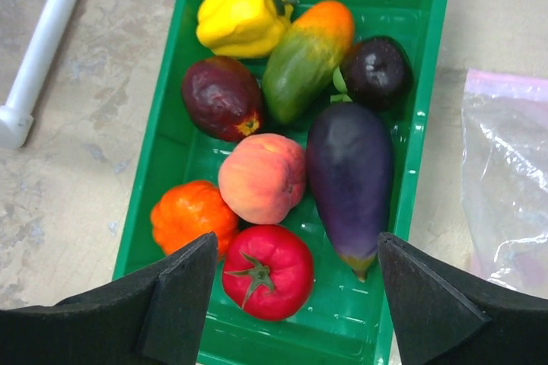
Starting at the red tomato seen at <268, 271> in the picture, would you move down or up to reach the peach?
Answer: up
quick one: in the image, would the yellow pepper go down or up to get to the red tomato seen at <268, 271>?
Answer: down
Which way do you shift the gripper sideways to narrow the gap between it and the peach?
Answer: left
